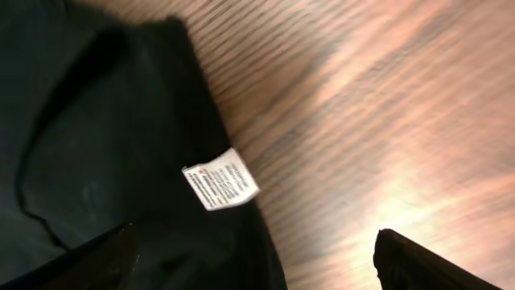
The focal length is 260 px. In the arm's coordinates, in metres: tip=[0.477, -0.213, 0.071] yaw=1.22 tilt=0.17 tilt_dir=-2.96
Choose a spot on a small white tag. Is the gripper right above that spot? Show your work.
Small white tag: at (220, 180)
Where the gripper would land: (267, 164)
Gap right in the image ≈ -0.018 m
Gap up in the image ≈ 0.009 m, ignoring height (the point only appears below the landing spot because of the viewpoint)
Image right, in the arm's axes = (cos(yaw), sin(yaw)) = (cos(1.22), sin(1.22)) = (0.344, 0.939)
Image up, in the arm's axes = (-sin(yaw), cos(yaw)) = (-0.939, 0.344)
Move = gap right × image right + gap up × image up = -0.018 × (0.344, 0.939) + 0.009 × (-0.939, 0.344) = (-0.015, -0.014) m
New position = tip + move = (0.477, -0.213) + (-0.015, -0.014) = (0.462, -0.227) m
Distance to move = √((-0.015)² + (-0.014)²) = 0.021 m
Lined up (within 0.02 m)? 0.021 ≥ 0.02, so no
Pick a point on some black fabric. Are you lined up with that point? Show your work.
Black fabric: at (109, 118)
Where the gripper would land: (267, 164)
Gap right in the image ≈ -0.096 m
Gap up in the image ≈ 0.029 m
Image right, in the arm's axes = (cos(yaw), sin(yaw)) = (cos(1.22), sin(1.22)) = (0.344, 0.939)
Image up, in the arm's axes = (-sin(yaw), cos(yaw)) = (-0.939, 0.344)
Move = gap right × image right + gap up × image up = -0.096 × (0.344, 0.939) + 0.029 × (-0.939, 0.344) = (-0.060, -0.080) m
New position = tip + move = (0.477, -0.213) + (-0.060, -0.080) = (0.417, -0.293) m
Distance to move = √((-0.060)² + (-0.080)²) = 0.100 m
Lined up (within 0.02 m)? 0.100 ≥ 0.02, so no
